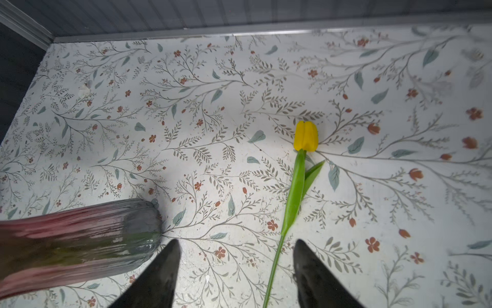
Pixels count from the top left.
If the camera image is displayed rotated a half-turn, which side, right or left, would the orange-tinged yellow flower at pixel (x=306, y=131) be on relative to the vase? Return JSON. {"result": "left"}
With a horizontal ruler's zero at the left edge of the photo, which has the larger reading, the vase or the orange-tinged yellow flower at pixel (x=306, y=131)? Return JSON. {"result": "the orange-tinged yellow flower"}
